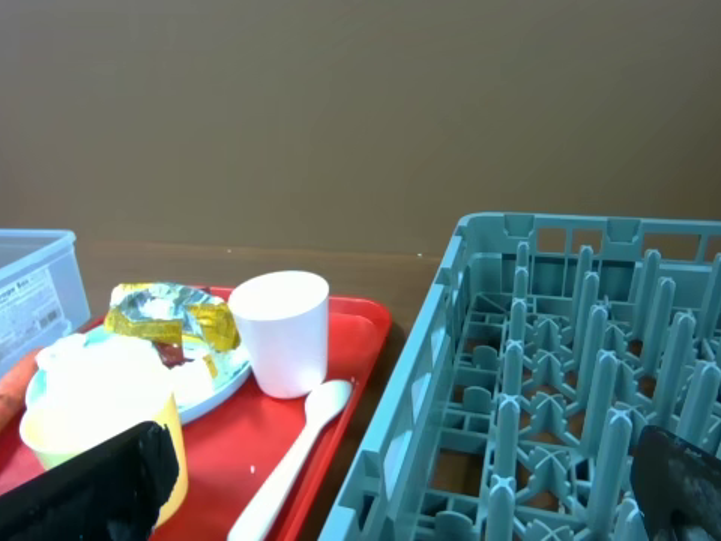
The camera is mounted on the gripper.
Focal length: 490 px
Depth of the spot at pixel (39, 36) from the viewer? About 668 mm.
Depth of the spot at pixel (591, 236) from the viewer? About 435 mm.
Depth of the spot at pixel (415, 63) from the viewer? About 548 mm.
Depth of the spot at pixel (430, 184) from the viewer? About 603 mm.
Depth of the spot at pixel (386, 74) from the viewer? About 562 mm.
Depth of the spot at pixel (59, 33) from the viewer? About 658 mm.
